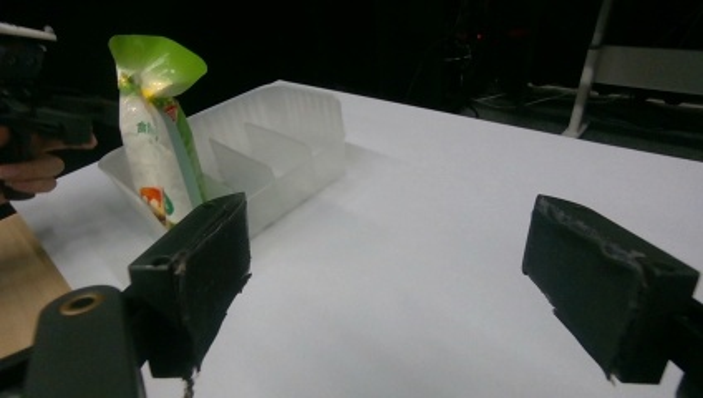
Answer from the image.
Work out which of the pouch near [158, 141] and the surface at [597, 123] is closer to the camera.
pouch near [158, 141]

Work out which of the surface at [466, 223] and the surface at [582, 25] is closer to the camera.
surface at [466, 223]

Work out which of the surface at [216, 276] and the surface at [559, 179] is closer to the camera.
surface at [216, 276]

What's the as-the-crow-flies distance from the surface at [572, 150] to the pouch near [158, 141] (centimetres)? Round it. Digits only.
45

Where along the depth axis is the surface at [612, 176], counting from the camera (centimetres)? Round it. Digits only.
38

